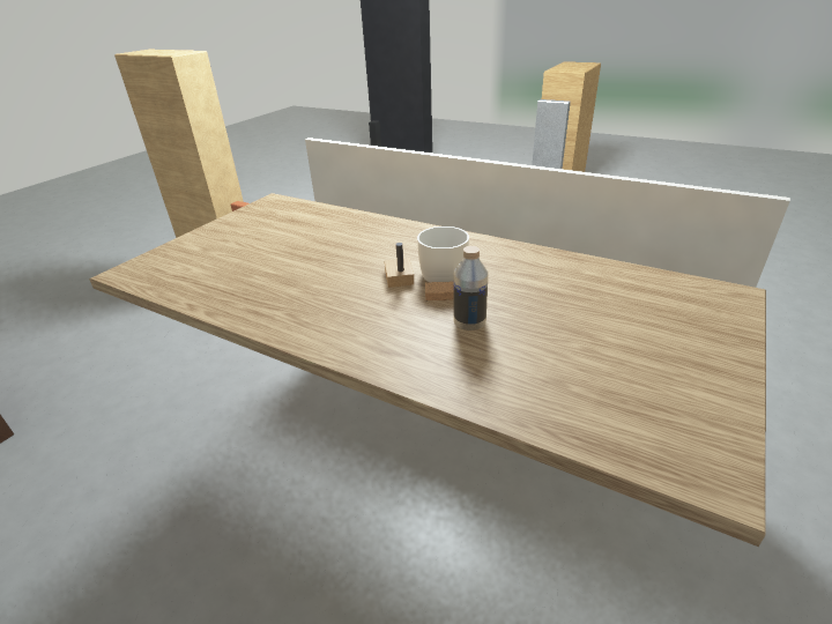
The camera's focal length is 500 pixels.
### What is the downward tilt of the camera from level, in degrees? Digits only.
34

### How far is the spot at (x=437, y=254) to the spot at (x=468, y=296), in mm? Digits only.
179

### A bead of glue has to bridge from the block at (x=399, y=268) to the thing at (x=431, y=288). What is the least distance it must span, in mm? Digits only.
35

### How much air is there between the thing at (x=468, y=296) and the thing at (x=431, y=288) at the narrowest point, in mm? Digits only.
49

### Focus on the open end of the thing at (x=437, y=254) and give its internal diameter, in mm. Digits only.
109

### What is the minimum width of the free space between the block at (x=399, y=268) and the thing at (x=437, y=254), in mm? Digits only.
19

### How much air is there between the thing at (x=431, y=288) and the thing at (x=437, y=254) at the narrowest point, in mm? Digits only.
16

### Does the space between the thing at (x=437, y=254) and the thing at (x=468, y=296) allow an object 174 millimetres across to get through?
No

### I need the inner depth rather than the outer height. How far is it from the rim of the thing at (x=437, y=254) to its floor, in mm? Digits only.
88

